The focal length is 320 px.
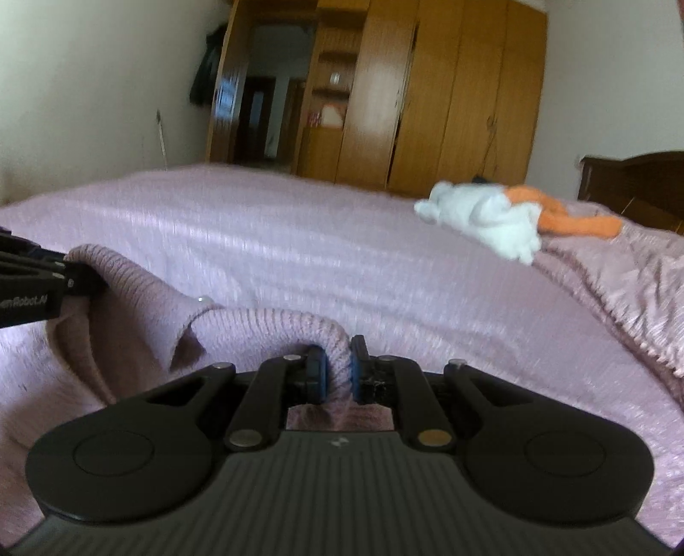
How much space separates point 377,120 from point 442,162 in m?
0.621

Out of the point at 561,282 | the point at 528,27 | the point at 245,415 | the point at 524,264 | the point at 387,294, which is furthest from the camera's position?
the point at 528,27

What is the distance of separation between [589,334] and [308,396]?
565mm

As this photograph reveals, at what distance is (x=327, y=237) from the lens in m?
0.628

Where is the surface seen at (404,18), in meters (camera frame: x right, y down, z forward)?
(0.499, -2.060, 1.970)

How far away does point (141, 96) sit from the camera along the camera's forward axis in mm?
1738

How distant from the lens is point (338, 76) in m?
2.612

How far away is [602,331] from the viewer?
0.458 metres

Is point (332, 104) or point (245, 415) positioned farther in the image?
point (332, 104)

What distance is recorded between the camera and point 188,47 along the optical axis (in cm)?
198.2

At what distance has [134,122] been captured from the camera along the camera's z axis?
178.4cm

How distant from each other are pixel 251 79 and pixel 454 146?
7.917 feet

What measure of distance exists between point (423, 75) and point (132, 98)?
2.218m

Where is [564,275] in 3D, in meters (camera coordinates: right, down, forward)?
(0.548, 0.010, 0.655)

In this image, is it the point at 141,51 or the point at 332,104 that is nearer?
the point at 141,51

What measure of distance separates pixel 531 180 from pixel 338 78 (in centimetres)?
195.7

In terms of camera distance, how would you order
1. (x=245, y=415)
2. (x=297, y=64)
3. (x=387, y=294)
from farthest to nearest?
(x=297, y=64), (x=387, y=294), (x=245, y=415)

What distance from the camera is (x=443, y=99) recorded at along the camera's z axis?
2211mm

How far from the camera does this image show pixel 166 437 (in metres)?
0.051

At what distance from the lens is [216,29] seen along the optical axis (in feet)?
7.035

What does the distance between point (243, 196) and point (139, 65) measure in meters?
1.864

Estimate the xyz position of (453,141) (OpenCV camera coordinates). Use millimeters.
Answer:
(888, -1047, 2333)

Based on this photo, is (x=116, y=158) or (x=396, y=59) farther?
(x=396, y=59)
